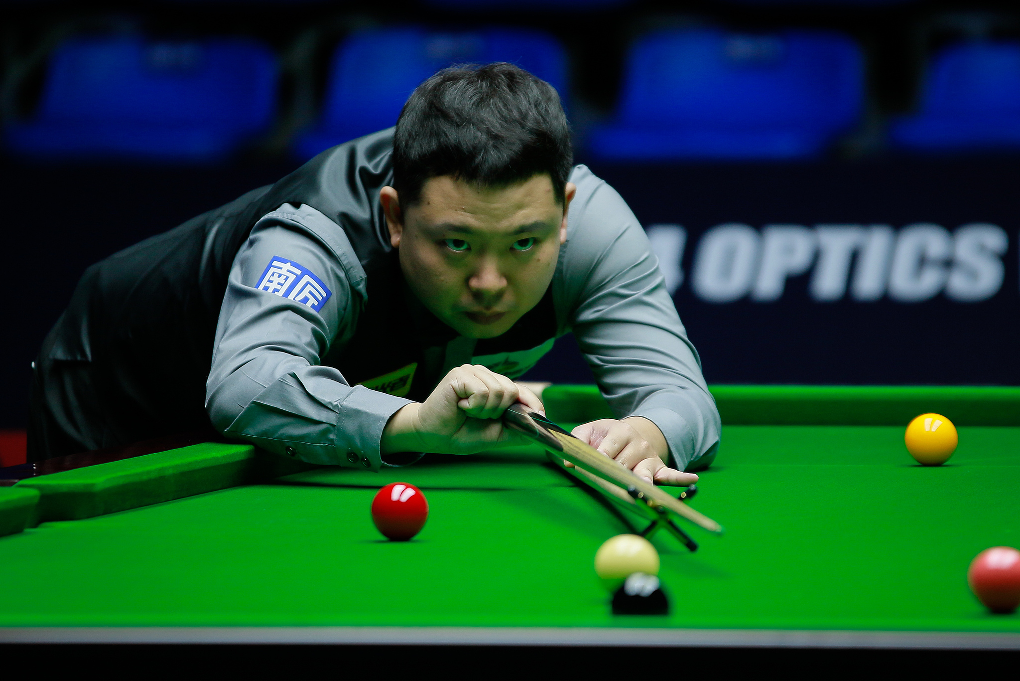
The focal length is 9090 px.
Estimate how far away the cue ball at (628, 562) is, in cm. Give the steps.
Opposite edges: (594, 564), (660, 565)
Actual size ≈ 6.1 cm
Size in the image = √((660 − 594)² + (565 − 564)²) = 66 px
Distance = focal length × actual size ÷ size in the image = 9090 × 6.1 ÷ 66 = 840.1 cm
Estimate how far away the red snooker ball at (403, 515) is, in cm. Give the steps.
Opposite edges: (399, 482), (399, 541)
Actual size ≈ 5.6 cm
Size in the image = 541 − 482 = 59 px
Distance = focal length × actual size ÷ size in the image = 9090 × 5.6 ÷ 59 = 862.8 cm
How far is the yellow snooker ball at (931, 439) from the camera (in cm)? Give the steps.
Opposite edges: (904, 439), (957, 439)
Actual size ≈ 5.3 cm
Size in the image = 957 − 904 = 53 px
Distance = focal length × actual size ÷ size in the image = 9090 × 5.3 ÷ 53 = 909.0 cm
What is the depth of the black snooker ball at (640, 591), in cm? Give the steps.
Opposite edges: (611, 602), (668, 602)
Actual size ≈ 5.3 cm
Size in the image = 668 − 611 = 57 px
Distance = focal length × actual size ÷ size in the image = 9090 × 5.3 ÷ 57 = 845.2 cm
